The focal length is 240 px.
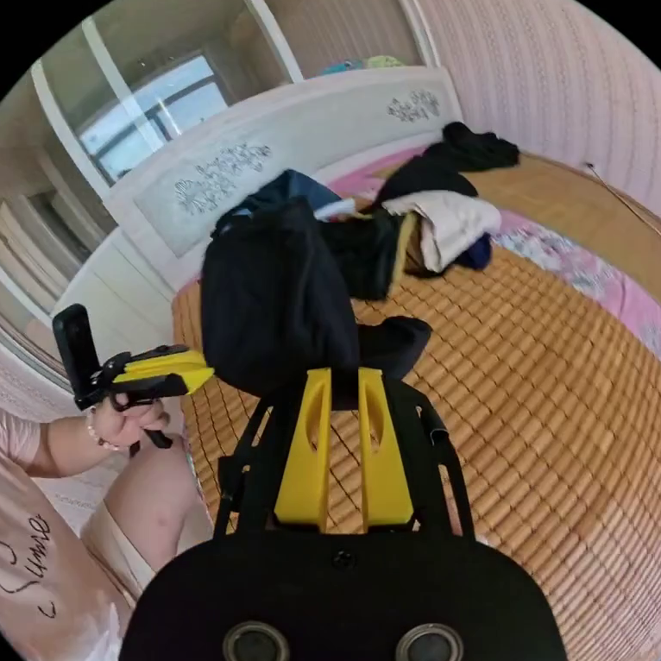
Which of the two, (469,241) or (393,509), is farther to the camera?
(469,241)

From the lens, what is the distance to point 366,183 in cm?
88.2

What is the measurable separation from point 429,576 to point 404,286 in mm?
466

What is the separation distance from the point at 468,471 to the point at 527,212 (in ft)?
2.339

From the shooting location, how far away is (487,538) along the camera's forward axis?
6.74 inches

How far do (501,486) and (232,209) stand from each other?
0.952 metres

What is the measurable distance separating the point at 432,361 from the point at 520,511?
245 millimetres

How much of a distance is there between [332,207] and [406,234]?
0.299m

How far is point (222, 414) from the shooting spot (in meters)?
0.413

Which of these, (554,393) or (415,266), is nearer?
(554,393)

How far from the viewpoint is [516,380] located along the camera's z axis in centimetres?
27.8

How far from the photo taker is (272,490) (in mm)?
58

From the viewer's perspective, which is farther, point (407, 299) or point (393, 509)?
point (407, 299)

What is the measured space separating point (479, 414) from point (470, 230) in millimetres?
346

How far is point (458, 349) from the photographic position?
1.116ft

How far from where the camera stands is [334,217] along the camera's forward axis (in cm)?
64.3

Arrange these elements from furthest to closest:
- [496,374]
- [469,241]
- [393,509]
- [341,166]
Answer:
[341,166] > [469,241] > [496,374] > [393,509]

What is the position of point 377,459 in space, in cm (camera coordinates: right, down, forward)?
(1.5, 4.0, 6.7)

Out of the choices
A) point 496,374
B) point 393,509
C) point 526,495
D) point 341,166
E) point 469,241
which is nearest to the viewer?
point 393,509

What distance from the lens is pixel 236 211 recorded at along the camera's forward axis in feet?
2.347

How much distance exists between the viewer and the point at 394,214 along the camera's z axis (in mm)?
467

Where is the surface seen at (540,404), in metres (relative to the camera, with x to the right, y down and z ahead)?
(0.291, 0.090, 0.243)

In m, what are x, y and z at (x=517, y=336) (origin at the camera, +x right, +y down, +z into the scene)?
(0.298, -0.001, 0.317)
